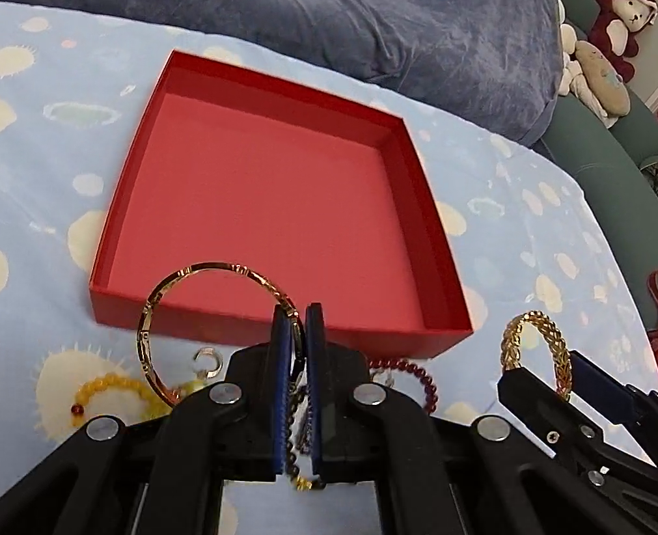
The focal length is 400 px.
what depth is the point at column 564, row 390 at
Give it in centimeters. 19 cm
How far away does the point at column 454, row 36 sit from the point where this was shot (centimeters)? 97 cm
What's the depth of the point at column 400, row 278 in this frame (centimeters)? 33 cm
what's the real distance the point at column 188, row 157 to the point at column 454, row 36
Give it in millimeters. 1003 mm
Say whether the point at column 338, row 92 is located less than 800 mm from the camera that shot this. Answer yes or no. yes
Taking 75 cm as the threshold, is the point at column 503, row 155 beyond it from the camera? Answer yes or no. no
